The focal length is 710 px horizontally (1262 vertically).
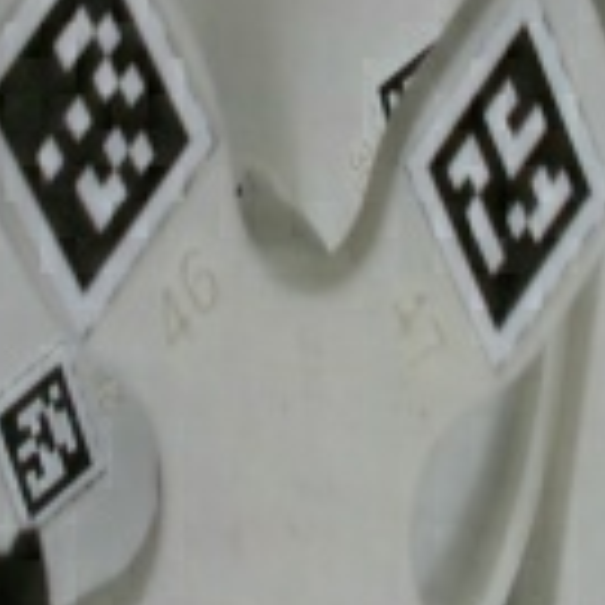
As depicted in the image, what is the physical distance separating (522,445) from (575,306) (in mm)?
30

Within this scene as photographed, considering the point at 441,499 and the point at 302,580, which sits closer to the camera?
the point at 302,580

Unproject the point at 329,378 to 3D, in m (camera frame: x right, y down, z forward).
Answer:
(0.004, 0.006, 0.108)

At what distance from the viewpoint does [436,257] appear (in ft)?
0.355

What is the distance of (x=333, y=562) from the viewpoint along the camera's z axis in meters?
0.111

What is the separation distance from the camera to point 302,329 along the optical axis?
106 millimetres

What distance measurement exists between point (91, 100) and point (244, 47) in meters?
0.112

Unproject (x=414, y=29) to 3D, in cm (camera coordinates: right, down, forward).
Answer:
(3.4, -4.7, 21.3)

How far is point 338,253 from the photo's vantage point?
11.1 cm

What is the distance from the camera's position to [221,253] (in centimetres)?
10.3

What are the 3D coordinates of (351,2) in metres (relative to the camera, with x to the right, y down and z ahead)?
(0.015, -0.050, 0.209)

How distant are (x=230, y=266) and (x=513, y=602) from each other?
0.532ft

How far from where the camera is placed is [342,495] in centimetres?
11.0

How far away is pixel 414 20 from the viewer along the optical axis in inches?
8.36

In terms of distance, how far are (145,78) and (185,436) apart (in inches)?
1.18

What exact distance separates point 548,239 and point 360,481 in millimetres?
36

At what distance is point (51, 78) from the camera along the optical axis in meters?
0.096

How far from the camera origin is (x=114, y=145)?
0.323 ft

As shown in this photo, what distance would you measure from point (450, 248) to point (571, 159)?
0.021 metres

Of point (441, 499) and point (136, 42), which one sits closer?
point (136, 42)

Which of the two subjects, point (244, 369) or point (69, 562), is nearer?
point (244, 369)
